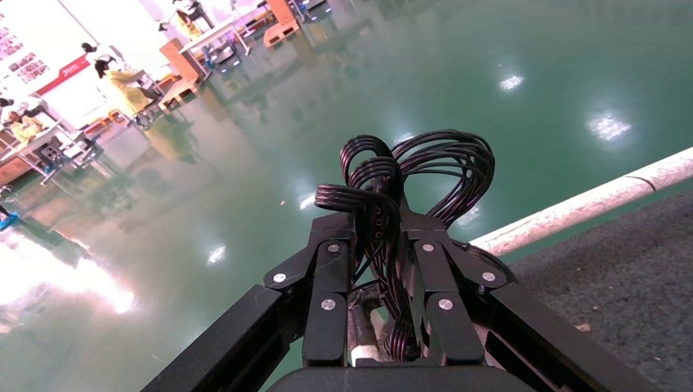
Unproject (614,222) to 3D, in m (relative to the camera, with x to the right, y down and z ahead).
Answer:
(0.290, 0.025, 0.387)

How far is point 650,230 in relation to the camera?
0.365m

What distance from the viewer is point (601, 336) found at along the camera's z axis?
0.322m

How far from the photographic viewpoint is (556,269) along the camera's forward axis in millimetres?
381

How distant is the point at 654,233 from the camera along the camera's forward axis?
362 millimetres

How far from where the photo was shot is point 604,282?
1.152 ft

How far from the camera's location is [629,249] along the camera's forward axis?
36.2cm

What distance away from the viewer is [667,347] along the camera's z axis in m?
0.295

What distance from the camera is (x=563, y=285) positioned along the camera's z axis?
36.7cm

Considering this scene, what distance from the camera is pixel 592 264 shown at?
0.369 meters
